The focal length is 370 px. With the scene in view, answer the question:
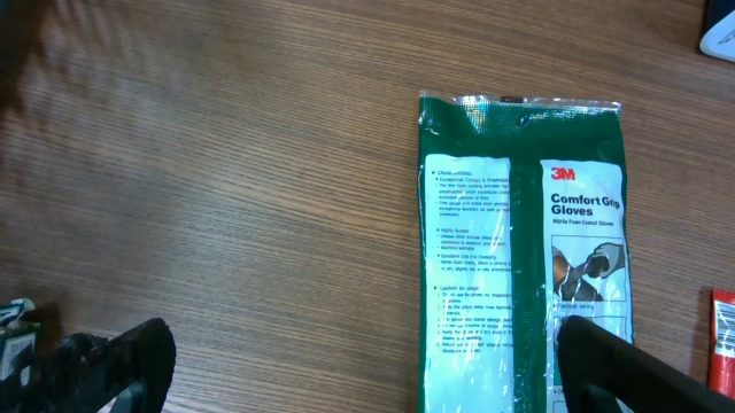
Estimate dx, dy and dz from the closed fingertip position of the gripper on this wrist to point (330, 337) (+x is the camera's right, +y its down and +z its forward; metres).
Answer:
(-0.023, 0.045, 0.130)

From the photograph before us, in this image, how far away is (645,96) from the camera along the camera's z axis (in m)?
0.255

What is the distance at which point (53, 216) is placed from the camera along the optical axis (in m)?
0.226

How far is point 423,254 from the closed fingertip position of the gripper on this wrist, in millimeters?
132

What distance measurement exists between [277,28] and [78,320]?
0.722 feet

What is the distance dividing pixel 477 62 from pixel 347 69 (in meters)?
0.088

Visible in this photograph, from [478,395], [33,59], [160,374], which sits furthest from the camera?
[33,59]

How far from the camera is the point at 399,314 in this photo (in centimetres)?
22.9

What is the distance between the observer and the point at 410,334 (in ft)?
0.746

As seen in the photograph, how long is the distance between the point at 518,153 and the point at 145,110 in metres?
0.240

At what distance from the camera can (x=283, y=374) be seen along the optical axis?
22.1 centimetres

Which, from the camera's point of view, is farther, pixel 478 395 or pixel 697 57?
pixel 697 57

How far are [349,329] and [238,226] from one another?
9.3 cm

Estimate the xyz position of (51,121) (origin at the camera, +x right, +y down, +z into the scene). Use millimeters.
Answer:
(-201, -55, 233)

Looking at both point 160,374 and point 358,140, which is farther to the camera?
point 358,140

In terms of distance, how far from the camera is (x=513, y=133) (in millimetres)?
241

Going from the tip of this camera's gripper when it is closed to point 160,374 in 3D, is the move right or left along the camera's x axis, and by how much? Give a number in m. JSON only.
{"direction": "left", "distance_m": 0.045}

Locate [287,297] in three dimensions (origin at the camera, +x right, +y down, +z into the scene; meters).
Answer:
(-0.050, 0.055, 0.227)

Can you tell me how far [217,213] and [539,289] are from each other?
0.199m

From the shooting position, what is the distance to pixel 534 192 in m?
0.228

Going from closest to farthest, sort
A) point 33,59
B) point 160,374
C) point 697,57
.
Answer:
1. point 160,374
2. point 33,59
3. point 697,57

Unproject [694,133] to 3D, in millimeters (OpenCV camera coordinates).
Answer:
(223, -51, 253)

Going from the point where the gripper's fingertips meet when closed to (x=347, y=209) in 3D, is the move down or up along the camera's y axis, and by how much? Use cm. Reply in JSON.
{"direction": "up", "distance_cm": 3.3}

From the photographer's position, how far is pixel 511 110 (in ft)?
0.807

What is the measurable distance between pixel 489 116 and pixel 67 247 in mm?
276

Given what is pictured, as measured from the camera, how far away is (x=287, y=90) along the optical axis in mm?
243
